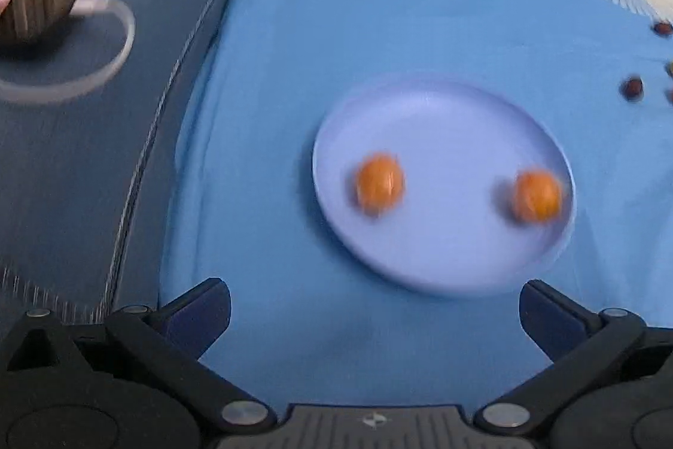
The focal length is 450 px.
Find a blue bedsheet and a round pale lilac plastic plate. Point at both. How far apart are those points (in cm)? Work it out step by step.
Blue bedsheet: pixel (668, 200), depth ≈ 34.3 cm
Round pale lilac plastic plate: pixel (459, 141), depth ≈ 36.4 cm
Difference across the image ≈ 20.4 cm
Depth difference = 36.4 - 34.3 = 2.1 cm
Distance = √(difference across the image² + depth difference²) = √(20.4² + 2.1²) = 20.5 cm
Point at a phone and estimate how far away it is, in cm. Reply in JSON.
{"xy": [20, 17], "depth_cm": 17.9}
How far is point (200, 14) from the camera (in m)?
0.394
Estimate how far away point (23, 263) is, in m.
0.155
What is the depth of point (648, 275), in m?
0.296
